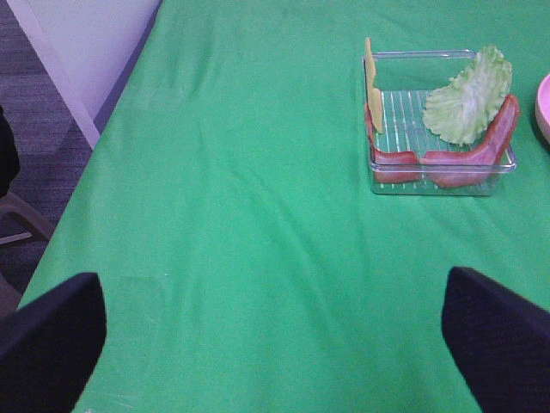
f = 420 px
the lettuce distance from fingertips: 0.435 m
